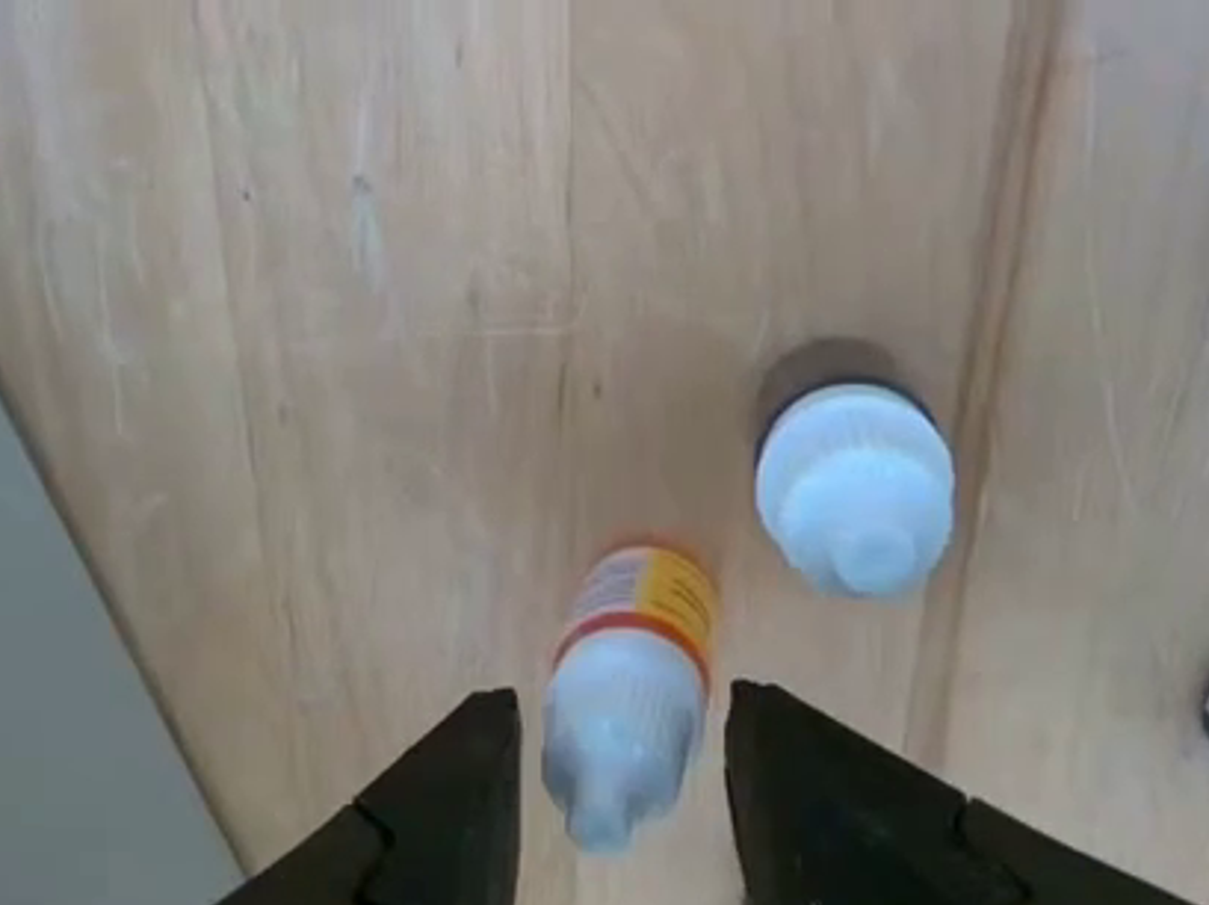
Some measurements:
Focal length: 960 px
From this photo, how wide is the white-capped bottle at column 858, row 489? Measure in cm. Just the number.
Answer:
1.7
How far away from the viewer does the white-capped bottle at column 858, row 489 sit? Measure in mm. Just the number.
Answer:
80
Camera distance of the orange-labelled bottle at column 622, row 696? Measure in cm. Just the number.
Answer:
9.6
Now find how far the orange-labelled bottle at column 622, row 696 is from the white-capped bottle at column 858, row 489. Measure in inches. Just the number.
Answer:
1.2
